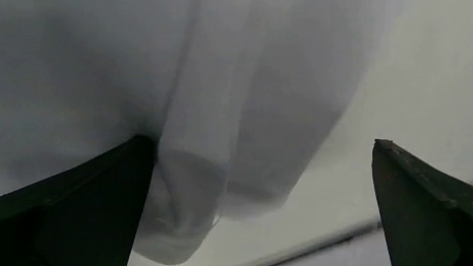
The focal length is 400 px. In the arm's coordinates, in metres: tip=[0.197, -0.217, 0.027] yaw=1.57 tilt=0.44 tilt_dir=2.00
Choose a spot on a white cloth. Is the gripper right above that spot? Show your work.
White cloth: at (198, 2)
Spot straight below the gripper: (244, 118)
Gap right in the image ≈ -0.013 m
Gap up in the image ≈ 0.054 m
Image right, in the arm's axes = (cos(yaw), sin(yaw)) = (cos(1.57), sin(1.57)) = (0.001, 1.000)
Image up, in the arm's axes = (-sin(yaw), cos(yaw)) = (-1.000, 0.001)
Move = gap right × image right + gap up × image up = -0.013 × (0.001, 1.000) + 0.054 × (-1.000, 0.001) = (-0.054, -0.013) m
New position = tip + move = (0.197, -0.217) + (-0.054, -0.013) = (0.143, -0.230) m
Length of the move = √((-0.054)² + (-0.013)²) = 0.056 m
Lined up (within 0.02 m)? 0.056 ≥ 0.02, so no
